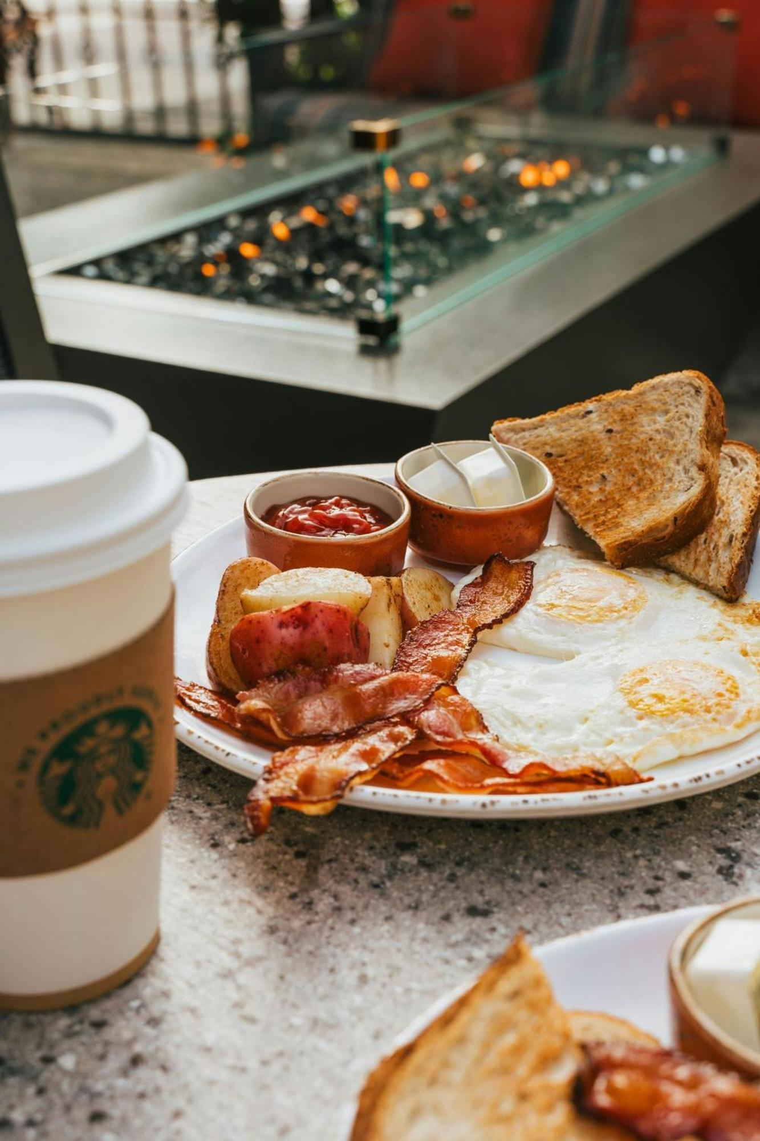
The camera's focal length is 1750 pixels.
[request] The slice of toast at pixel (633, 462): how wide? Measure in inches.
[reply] 4.0 in.
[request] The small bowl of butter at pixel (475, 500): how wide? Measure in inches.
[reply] 2.6 in.
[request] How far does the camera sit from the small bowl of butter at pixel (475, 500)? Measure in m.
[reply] 0.760 m.
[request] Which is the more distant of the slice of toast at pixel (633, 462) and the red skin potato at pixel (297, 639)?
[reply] The slice of toast.
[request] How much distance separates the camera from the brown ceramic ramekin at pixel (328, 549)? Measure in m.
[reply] 0.708 m.
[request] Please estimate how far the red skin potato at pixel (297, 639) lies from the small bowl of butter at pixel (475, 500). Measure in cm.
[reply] 15.5 cm.
